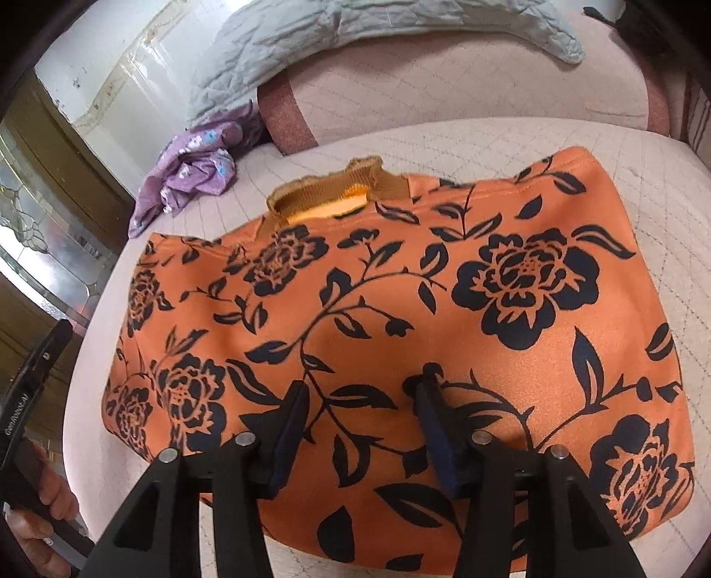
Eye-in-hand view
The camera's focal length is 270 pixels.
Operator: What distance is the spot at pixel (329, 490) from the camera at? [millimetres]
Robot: Its depth is about 105 millimetres.
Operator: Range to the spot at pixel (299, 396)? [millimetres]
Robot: I'd say 103 millimetres.
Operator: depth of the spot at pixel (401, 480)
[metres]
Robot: It's roughly 0.100 metres from the lens.
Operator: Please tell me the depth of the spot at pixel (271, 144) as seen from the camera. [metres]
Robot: Maybe 0.448 metres.
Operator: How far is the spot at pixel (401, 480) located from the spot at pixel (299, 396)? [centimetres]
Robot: I get 5.7 centimetres.
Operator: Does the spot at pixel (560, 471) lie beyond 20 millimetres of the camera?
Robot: yep
